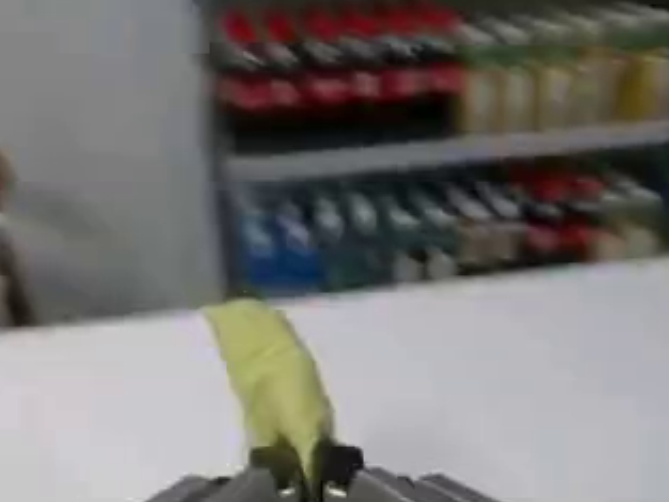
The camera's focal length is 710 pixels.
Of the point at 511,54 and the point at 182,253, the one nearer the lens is the point at 511,54.
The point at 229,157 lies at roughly 1.36 m from the camera.
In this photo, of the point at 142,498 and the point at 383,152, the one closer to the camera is the point at 142,498.
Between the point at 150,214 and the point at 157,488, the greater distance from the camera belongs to the point at 150,214.
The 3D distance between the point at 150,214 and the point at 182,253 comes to 0.14 m.
